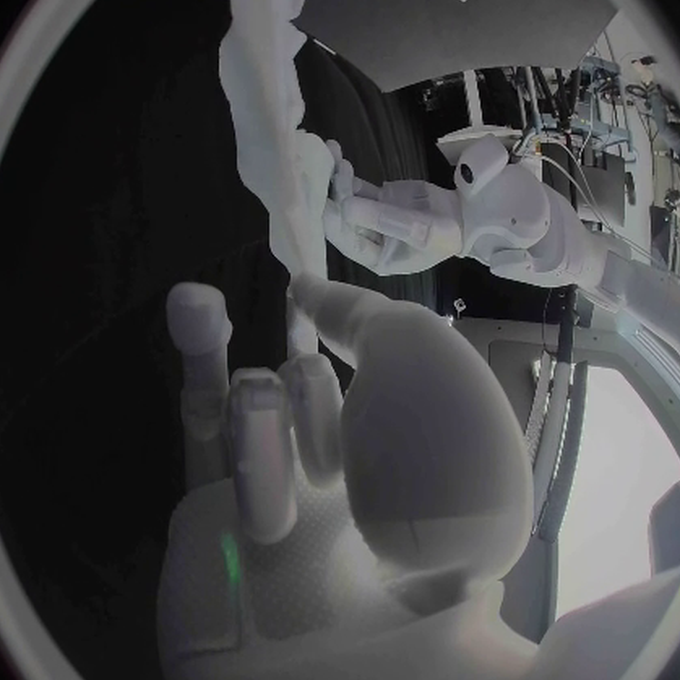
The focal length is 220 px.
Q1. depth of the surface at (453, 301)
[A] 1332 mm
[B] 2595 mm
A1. B

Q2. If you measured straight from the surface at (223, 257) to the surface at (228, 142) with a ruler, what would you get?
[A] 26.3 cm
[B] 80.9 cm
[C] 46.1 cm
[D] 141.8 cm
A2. A

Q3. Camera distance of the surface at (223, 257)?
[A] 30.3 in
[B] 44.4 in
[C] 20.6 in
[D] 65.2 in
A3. C

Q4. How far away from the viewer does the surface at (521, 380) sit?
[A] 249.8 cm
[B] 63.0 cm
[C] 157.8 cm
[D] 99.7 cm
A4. C

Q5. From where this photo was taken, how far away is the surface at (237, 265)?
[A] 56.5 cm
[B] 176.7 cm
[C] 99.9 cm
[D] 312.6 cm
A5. A

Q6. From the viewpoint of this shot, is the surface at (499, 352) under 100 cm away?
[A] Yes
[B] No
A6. B

